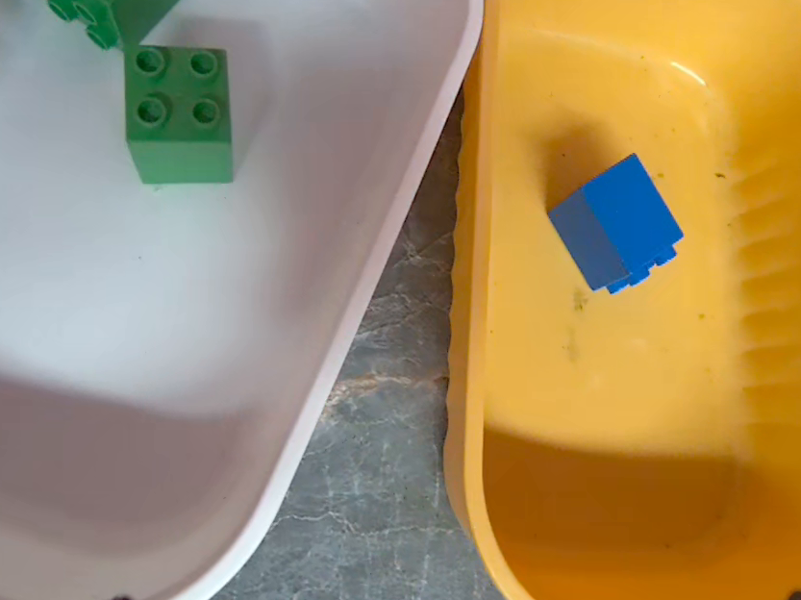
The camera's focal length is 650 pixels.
**If I poke the yellow-orange plastic tub at (665, 446) on its right side, will it slide toward the centre of the photo? Format: JSON**
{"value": "yes"}

**If arms enter from the left and right edges of the photo and the nearer arm always does the grasp, should the right arm take the yellow-orange plastic tub at (665, 446)? Format: JSON**
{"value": "yes"}

